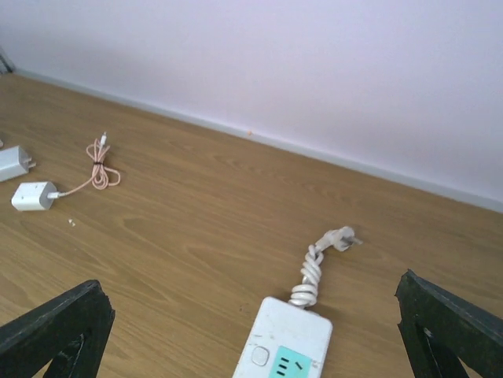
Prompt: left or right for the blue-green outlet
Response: Right.

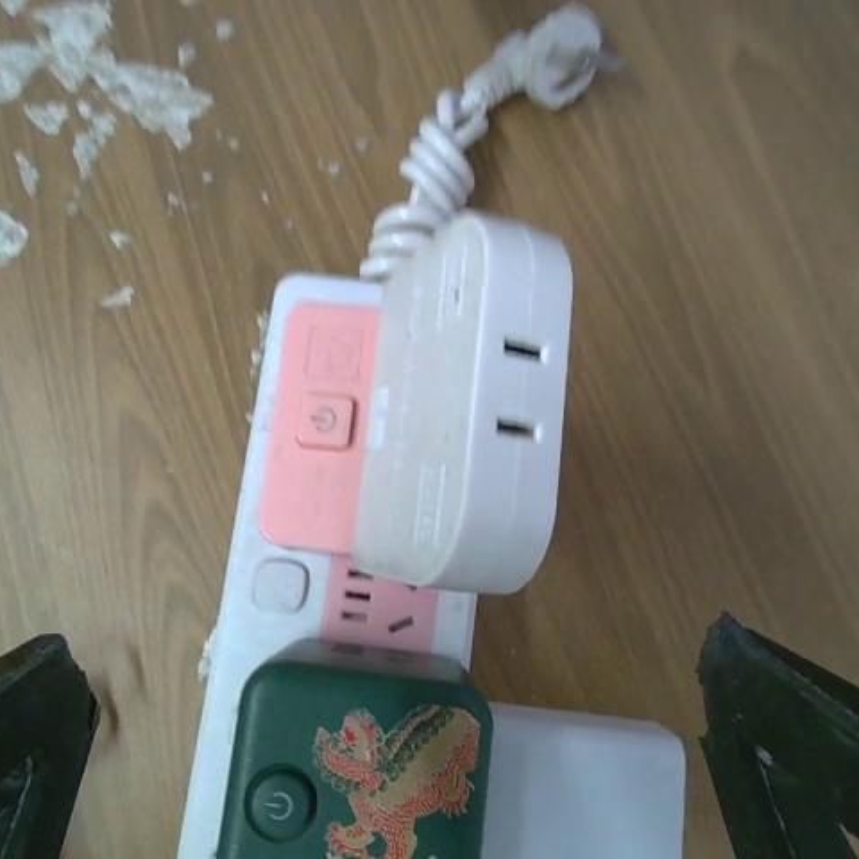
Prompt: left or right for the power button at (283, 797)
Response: Left.

